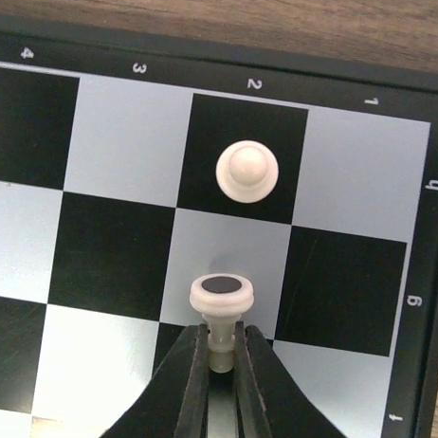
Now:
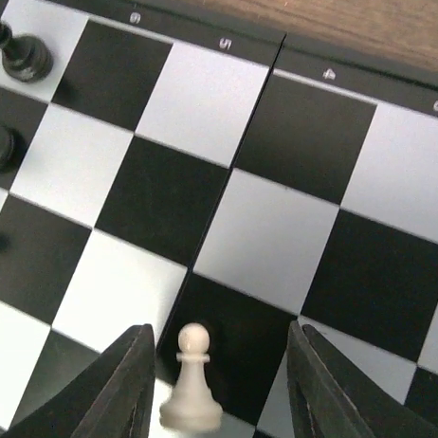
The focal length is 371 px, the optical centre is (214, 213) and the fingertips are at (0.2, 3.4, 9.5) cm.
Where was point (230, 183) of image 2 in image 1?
out of view
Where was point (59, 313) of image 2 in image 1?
out of view
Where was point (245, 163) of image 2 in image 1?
out of view
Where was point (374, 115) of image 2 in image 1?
[79, 89]
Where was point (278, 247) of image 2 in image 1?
[13, 245]
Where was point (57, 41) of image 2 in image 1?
out of view
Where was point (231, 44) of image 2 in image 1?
out of view
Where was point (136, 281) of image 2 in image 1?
out of view
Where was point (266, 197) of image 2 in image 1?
out of view
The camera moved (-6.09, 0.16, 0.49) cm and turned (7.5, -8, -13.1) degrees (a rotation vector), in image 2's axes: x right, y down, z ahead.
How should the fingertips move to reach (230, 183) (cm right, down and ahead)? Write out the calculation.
In image 1: out of view, so can't triangulate
Depth by eye ≈ 10.7 cm
Right of the camera = (x − centre x) × depth / focal length = (230 − 214) × 10.7 / 371 = 0.5 cm
Down from the camera = (y − centre y) × depth / focal length = (183 − 213) × 10.7 / 371 = -0.9 cm
Offset = (right, down, depth) − fingertips = (0.5, -0.9, 10.7) − (0.2, 3.4, 9.5) = (0.3, -4.3, 1.2) cm
Would the fingertips close on that exact spot? no
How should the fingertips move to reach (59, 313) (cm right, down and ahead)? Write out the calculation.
In image 1: out of view, so can't triangulate
Depth by eye ≈ 10.9 cm
Right of the camera = (x − centre x) × depth / focal length = (59 − 214) × 10.9 / 371 = -4.6 cm
Down from the camera = (y − centre y) × depth / focal length = (313 − 213) × 10.9 / 371 = 2.9 cm
Offset = (right, down, depth) − fingertips = (-4.6, 2.9, 10.9) − (0.2, 3.4, 9.5) = (-4.8, -0.5, 1.4) cm
Would the fingertips close on that exact spot? maybe
